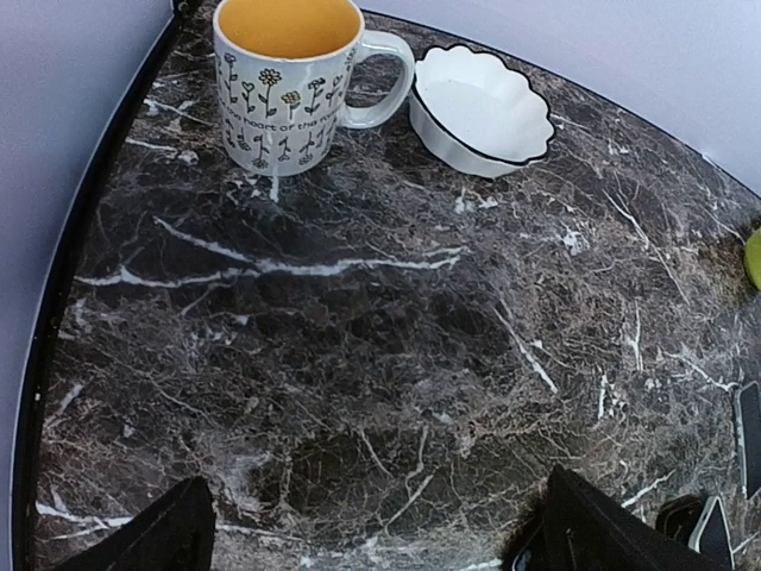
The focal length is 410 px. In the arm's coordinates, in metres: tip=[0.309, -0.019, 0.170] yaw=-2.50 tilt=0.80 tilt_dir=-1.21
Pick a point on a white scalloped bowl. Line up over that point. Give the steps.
White scalloped bowl: pixel (477, 112)
Where the gripper would land: (309, 459)
Error right in the image: about 0.142 m
Error up in the image: about 0.294 m
Image right, in the arm's axes = (cos(yaw), sin(yaw)) = (cos(-2.50), sin(-2.50)) = (-0.801, -0.598)
Image up, in the arm's axes = (-sin(yaw), cos(yaw)) = (0.598, -0.801)
Move = error right * image right + error up * image up = 0.142 * (-0.801, -0.598) + 0.294 * (0.598, -0.801) = (0.062, -0.320) m
Goal = tip + move = (0.309, -0.019) + (0.062, -0.320) = (0.371, -0.339) m
Distance to move = sqrt(0.062^2 + (-0.320)^2) = 0.326 m
Lined up already (within 0.02 m)? 0.326 >= 0.02, so no
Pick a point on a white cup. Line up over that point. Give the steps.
White cup: pixel (283, 107)
Where the gripper would land: (309, 459)
Error right in the image: about -0.032 m
Error up in the image: about 0.189 m
Image right, in the arm's axes = (cos(yaw), sin(yaw)) = (cos(-2.50), sin(-2.50)) = (-0.801, -0.598)
Image up, in the arm's axes = (-sin(yaw), cos(yaw)) = (0.598, -0.801)
Move = error right * image right + error up * image up = -0.032 * (-0.801, -0.598) + 0.189 * (0.598, -0.801) = (0.139, -0.132) m
Goal = tip + move = (0.309, -0.019) + (0.139, -0.132) = (0.448, -0.151) m
Distance to move = sqrt(0.139^2 + (-0.132)^2) = 0.192 m
Lined up already (within 0.02 m)? 0.192 >= 0.02, so no
